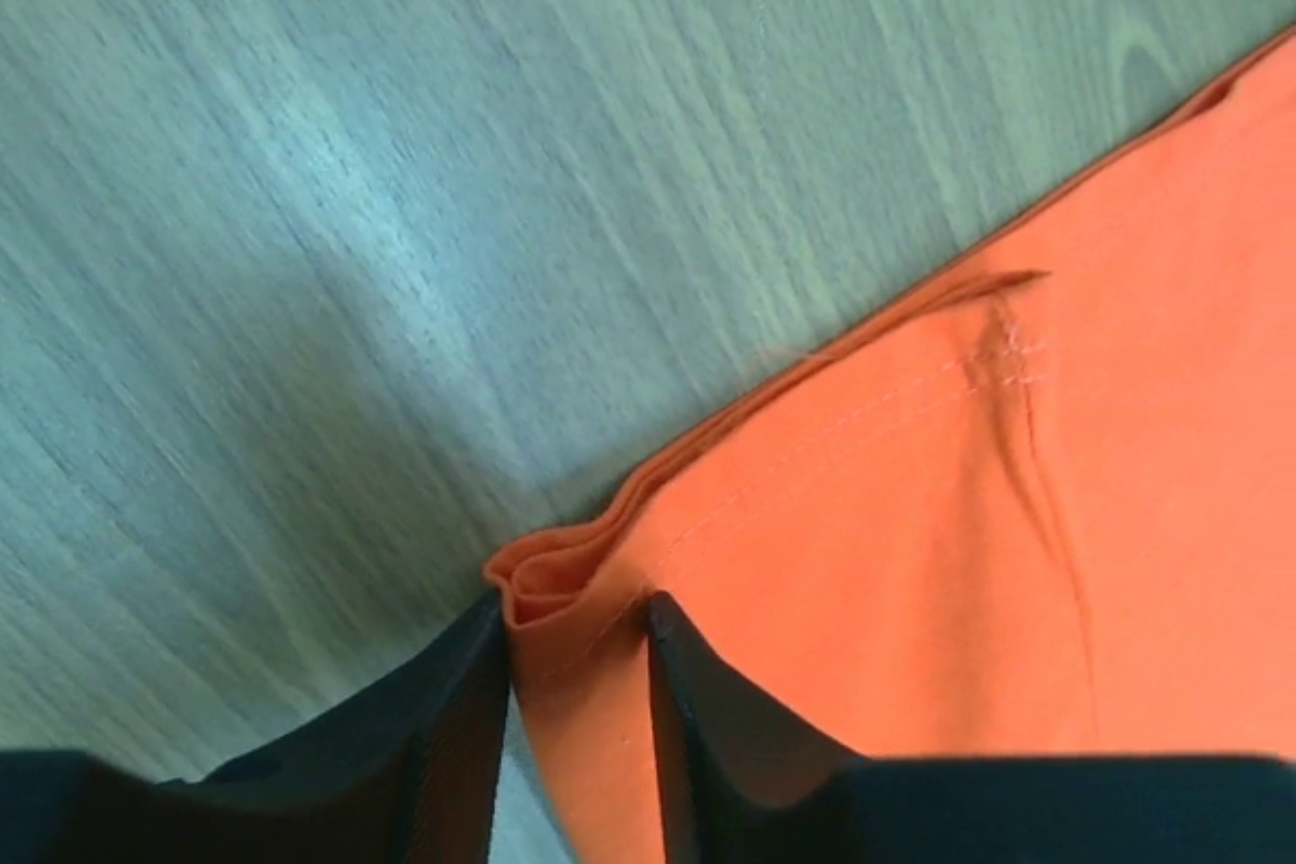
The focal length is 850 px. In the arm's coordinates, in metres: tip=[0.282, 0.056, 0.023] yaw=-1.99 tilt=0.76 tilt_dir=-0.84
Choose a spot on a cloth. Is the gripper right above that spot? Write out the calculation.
Cloth: pixel (996, 528)
Where the gripper would land: (571, 611)
Error right in the picture ≈ 0.099 m
Error up in the picture ≈ 0.007 m
Picture right, in the arm's axes = (cos(yaw), sin(yaw)) = (cos(-1.99), sin(-1.99)) = (-0.407, -0.913)
Picture up, in the arm's axes = (-sin(yaw), cos(yaw)) = (0.913, -0.407)
Move = error right × picture right + error up × picture up = 0.099 × (-0.407, -0.913) + 0.007 × (0.913, -0.407) = (-0.034, -0.093) m
Goal = tip + move = (0.282, 0.056) + (-0.034, -0.093) = (0.248, -0.037) m
Distance to move = √((-0.034)² + (-0.093)²) = 0.099 m
Lined up (within 0.02 m)? 0.099 ≥ 0.02, so no
